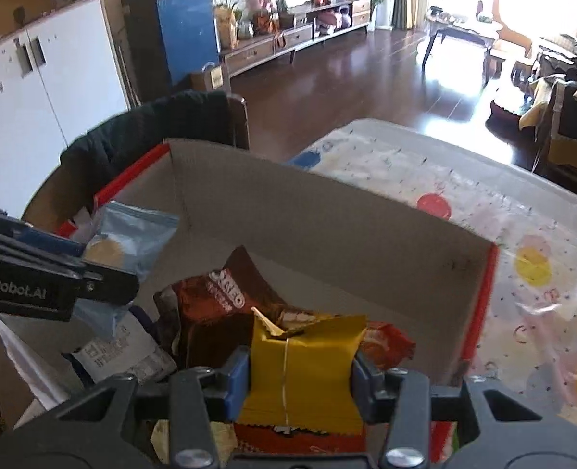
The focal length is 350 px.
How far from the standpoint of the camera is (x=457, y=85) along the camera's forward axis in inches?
103.43

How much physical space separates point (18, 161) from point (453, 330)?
1.791 meters

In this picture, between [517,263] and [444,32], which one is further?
[444,32]

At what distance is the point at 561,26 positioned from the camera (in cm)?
266.8

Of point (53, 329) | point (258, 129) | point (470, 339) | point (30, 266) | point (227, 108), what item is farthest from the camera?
point (258, 129)

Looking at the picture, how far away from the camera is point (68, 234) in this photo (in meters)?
0.234

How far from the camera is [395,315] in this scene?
27.9 centimetres

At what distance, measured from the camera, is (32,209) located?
0.407m

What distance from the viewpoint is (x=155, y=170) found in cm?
29.7

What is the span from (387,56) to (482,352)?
3.524 m

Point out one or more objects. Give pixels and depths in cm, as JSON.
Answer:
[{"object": "polka-dot tablecloth", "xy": [563, 280], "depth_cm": 29.3}, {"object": "yellow packet", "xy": [303, 367], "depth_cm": 12.7}]

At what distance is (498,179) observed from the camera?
416 millimetres

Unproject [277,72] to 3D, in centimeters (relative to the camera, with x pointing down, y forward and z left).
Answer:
(-137.3, 281.6, 9.8)

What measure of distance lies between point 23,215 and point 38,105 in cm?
133.1

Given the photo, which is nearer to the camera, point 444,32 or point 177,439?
point 177,439

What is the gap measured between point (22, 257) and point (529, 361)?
0.342m

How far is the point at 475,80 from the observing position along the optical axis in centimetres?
277.3

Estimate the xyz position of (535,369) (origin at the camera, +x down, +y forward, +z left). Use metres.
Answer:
(0.108, 0.233, -0.208)
